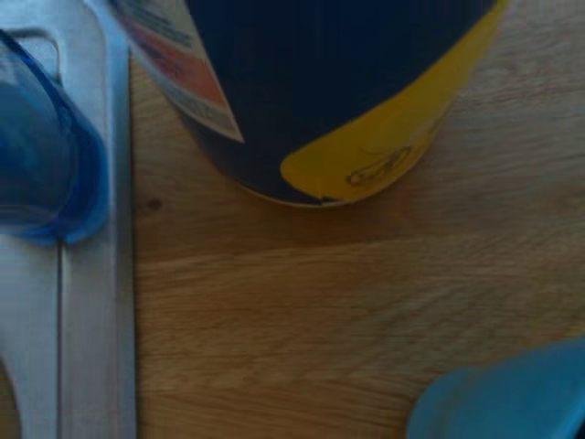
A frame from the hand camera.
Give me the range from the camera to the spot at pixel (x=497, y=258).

24.9 cm

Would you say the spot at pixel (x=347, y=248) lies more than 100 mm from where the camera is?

yes

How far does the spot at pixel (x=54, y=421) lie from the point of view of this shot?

24.1 cm

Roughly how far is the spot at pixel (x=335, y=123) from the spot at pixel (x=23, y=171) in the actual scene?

11.7 cm

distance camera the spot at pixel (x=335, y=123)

15.8 cm

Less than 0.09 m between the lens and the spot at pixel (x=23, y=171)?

no

